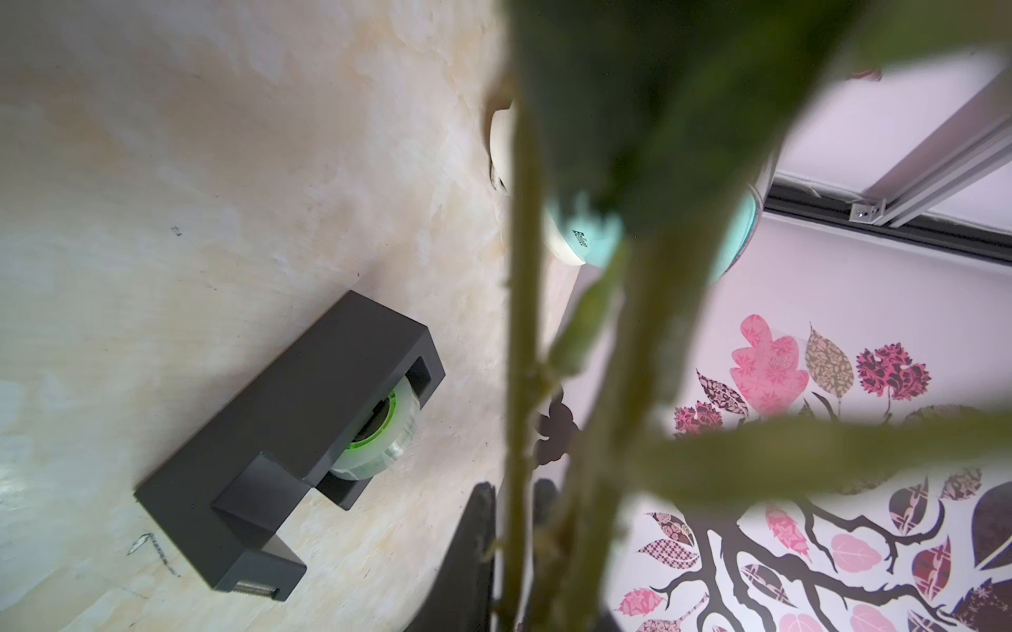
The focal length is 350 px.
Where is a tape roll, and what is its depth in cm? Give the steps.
Pixel: (385, 437)
Opposite edges: (366, 423), (403, 451)
Apparent span = √((403 − 366)² + (451 − 423)²) = 46 px
True span ≈ 2.1 cm
Distance = focal length × true span ÷ apparent span = 350 × 2.1 ÷ 46 = 16.0 cm
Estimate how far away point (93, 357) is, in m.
0.114
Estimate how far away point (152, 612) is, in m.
0.156
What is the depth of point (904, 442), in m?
0.064
